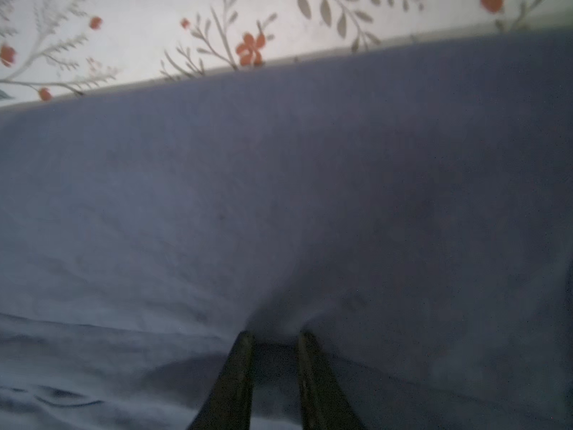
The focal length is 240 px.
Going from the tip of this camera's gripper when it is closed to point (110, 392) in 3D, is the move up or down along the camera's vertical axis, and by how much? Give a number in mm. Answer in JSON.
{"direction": "down", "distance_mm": 25}

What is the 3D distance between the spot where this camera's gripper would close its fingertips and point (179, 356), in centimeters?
4.5

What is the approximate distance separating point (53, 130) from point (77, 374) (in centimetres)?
11.2

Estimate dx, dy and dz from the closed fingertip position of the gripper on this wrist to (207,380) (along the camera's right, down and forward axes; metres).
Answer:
(-0.028, 0.017, 0.006)

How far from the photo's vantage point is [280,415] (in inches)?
3.58

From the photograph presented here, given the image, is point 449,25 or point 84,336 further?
point 84,336

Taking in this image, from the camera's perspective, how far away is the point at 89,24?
11.0cm

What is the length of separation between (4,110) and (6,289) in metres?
0.090

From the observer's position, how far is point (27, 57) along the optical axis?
0.118m

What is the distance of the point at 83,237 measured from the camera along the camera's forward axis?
0.369ft

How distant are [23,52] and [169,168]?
0.105 metres

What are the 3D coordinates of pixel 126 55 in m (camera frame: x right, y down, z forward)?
(-0.076, -0.070, 0.108)

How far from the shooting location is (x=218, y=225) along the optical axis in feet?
0.340

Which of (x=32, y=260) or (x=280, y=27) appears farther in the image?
(x=32, y=260)

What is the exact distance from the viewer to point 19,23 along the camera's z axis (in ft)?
0.383

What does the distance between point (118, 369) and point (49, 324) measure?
0.044 metres

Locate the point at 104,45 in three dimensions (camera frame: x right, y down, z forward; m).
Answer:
(-0.088, -0.076, 0.110)

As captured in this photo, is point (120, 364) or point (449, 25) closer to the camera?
point (449, 25)

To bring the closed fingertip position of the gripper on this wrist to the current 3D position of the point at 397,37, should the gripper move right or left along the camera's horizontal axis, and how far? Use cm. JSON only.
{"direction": "right", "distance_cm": 4.6}

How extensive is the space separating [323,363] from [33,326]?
142 mm

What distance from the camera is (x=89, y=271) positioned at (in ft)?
0.363

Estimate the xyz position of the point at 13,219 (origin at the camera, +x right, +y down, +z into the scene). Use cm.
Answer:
(-14.3, 0.2, 11.9)

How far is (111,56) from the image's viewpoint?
11.0cm

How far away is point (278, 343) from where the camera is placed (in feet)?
0.324

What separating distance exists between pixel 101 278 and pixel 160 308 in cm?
3.2
